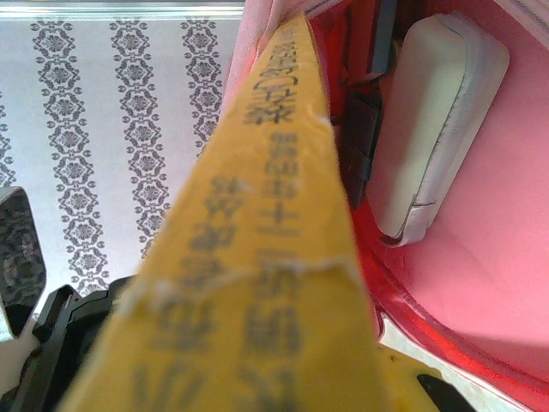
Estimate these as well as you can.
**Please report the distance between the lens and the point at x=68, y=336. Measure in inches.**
5.3 in

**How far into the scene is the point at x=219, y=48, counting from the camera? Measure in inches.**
27.3 in

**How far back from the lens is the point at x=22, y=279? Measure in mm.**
131 mm

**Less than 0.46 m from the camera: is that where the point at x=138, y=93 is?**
no

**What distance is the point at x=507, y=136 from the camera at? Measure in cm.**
17.8 cm

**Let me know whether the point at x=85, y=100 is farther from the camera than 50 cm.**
yes

